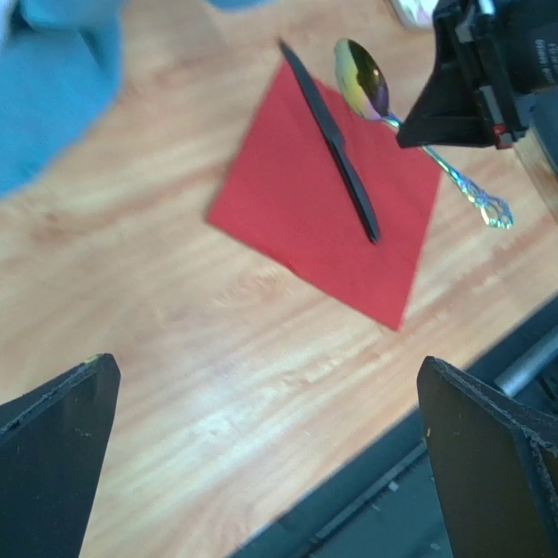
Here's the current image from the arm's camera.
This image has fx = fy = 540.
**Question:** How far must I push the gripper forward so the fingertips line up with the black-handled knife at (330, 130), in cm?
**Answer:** 37 cm.

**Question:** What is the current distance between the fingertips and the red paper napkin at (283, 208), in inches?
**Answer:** 13 in.

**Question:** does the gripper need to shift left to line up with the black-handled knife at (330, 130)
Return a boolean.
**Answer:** False

